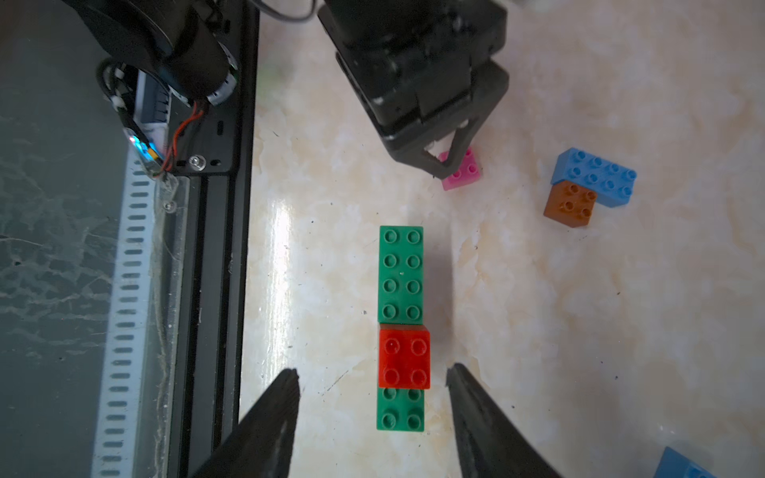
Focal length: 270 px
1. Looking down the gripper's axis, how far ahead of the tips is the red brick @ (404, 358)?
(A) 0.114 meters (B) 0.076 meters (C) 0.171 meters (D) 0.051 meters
D
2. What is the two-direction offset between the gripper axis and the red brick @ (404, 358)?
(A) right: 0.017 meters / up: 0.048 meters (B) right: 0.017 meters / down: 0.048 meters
B
